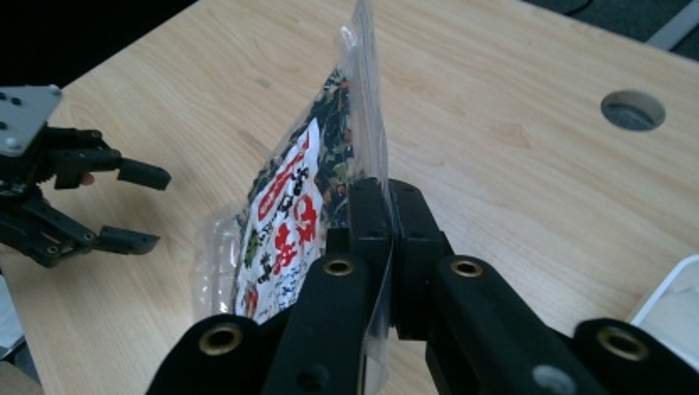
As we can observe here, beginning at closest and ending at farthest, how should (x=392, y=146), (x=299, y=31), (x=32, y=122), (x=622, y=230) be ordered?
(x=32, y=122)
(x=622, y=230)
(x=392, y=146)
(x=299, y=31)

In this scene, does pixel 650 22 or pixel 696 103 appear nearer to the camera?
pixel 696 103

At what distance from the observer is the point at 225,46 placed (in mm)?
472

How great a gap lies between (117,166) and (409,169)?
0.25 meters

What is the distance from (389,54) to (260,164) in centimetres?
19.0

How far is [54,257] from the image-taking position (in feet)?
0.80

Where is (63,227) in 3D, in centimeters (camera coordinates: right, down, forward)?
(-19.8, 2.0, 25.1)

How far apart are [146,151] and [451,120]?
32.6cm

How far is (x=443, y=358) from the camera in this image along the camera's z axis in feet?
0.24

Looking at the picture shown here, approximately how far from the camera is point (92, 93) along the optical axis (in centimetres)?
46.9

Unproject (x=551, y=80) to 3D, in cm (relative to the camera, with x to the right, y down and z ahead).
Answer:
(19.7, -11.5, 35.7)

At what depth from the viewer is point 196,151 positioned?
387 mm

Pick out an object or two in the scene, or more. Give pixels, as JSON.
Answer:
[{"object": "bag", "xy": [316, 179]}]

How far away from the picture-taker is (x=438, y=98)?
1.207ft

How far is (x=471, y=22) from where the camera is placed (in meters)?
0.42

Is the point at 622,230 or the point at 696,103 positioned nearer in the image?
the point at 622,230

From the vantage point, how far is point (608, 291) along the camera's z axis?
254mm

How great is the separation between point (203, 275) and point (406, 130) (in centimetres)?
22.6
